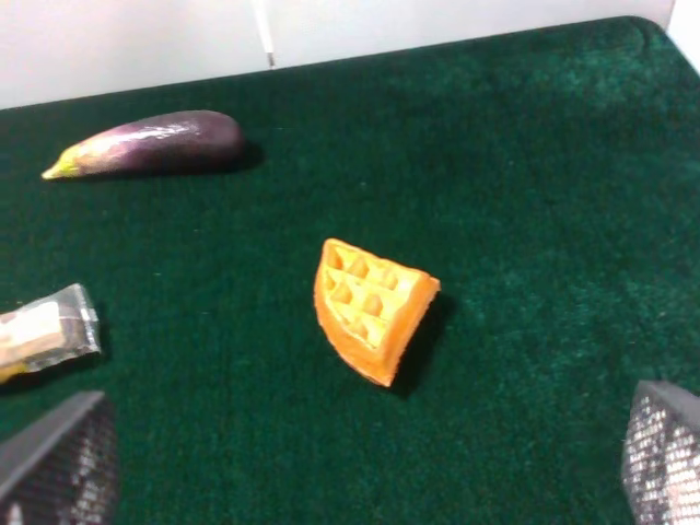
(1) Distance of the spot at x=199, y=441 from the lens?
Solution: The photo places the spot at x=199, y=441 at a depth of 0.414 m.
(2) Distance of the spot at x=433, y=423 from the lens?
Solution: The photo places the spot at x=433, y=423 at a depth of 0.408 m.
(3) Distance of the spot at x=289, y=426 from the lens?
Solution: The photo places the spot at x=289, y=426 at a depth of 0.415 m.
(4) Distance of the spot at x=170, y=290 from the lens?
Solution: The photo places the spot at x=170, y=290 at a depth of 0.493 m.
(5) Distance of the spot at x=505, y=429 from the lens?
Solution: The photo places the spot at x=505, y=429 at a depth of 0.403 m.
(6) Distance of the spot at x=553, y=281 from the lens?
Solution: The photo places the spot at x=553, y=281 at a depth of 0.470 m.
